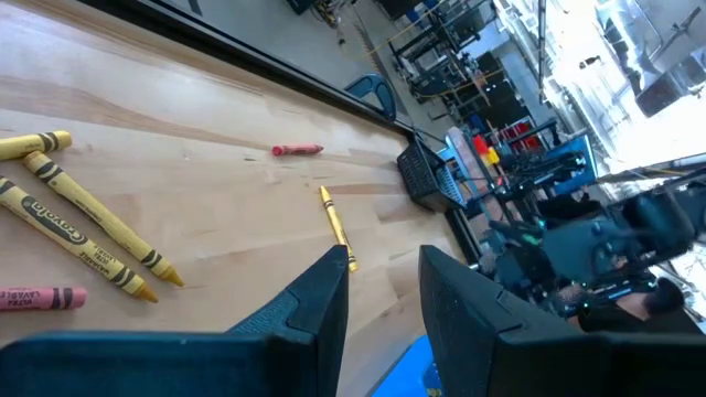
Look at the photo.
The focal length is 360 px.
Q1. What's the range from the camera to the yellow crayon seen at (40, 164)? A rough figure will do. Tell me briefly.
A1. Around 164 mm.

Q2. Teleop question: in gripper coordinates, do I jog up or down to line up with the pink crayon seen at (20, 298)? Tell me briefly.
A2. Shift down.

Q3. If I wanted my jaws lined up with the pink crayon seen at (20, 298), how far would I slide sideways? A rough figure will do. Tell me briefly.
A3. That's 140 mm left.

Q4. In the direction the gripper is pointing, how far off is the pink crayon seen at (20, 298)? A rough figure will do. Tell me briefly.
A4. About 19 mm.

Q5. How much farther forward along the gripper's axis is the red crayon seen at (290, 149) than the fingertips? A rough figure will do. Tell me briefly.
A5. The red crayon seen at (290, 149): 258 mm.

